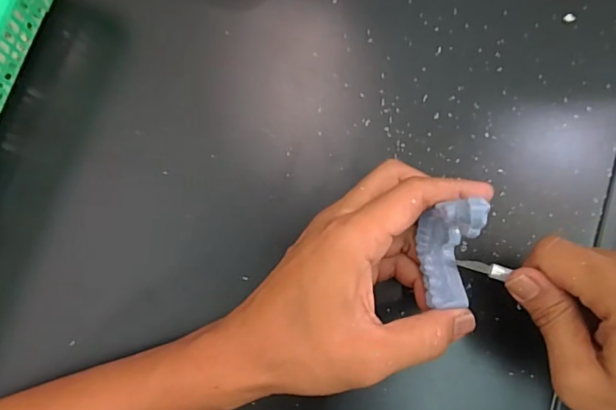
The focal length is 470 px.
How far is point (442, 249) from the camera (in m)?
0.24
